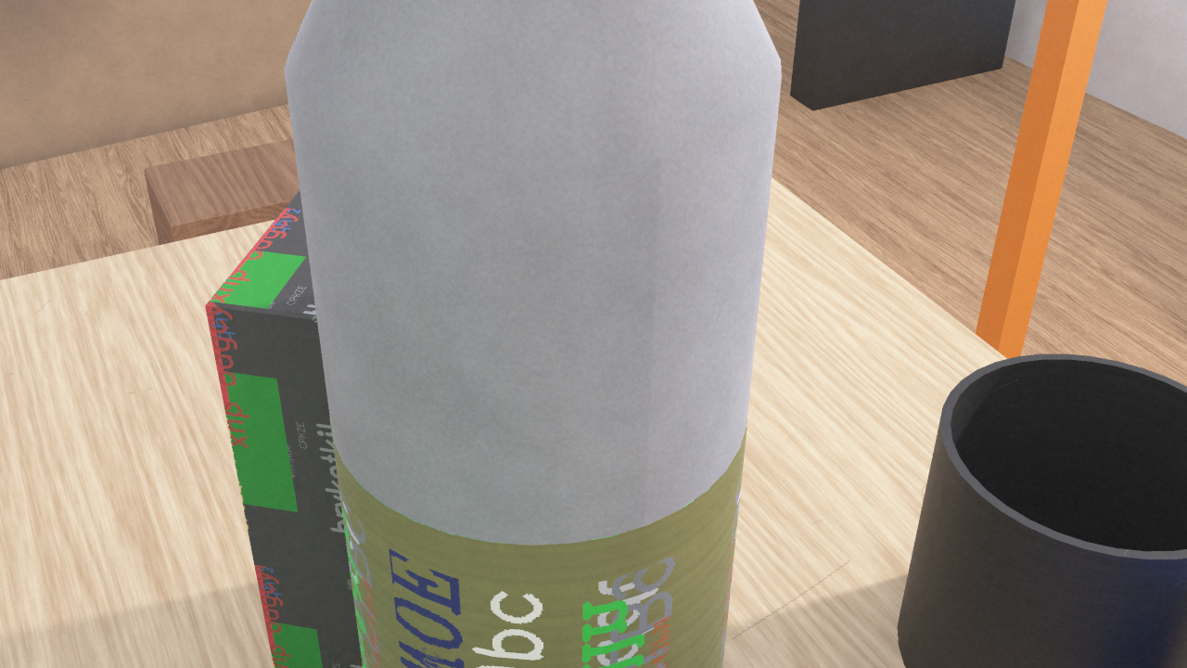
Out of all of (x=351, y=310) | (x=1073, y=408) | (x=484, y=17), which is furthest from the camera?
(x=1073, y=408)

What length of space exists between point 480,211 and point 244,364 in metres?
0.118

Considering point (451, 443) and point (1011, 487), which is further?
point (1011, 487)

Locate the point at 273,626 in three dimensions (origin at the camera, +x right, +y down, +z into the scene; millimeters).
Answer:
(-86, 79, 350)

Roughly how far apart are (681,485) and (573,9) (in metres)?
0.095

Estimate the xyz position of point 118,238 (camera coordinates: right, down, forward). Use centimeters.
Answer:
(-86.8, -17.4, 238.3)

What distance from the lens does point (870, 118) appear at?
9.305ft

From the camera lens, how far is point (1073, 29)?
5.312ft

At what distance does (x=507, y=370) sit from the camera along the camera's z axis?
0.219 m

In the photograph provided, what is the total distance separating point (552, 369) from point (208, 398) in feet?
1.132

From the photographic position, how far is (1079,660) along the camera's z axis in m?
0.361

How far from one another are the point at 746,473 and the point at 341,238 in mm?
301

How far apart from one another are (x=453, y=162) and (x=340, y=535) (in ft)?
0.503

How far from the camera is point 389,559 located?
258mm

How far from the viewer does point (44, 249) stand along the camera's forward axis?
235.0cm

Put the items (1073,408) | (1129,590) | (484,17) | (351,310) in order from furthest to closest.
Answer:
1. (1073,408)
2. (1129,590)
3. (351,310)
4. (484,17)

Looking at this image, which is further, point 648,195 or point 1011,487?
point 1011,487

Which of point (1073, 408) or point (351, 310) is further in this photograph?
point (1073, 408)

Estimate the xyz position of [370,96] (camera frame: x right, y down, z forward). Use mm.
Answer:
(-35, -37, 203)

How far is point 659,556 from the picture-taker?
0.254 meters

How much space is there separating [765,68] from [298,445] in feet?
0.498

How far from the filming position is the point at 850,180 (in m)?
2.600

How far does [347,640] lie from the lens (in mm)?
347
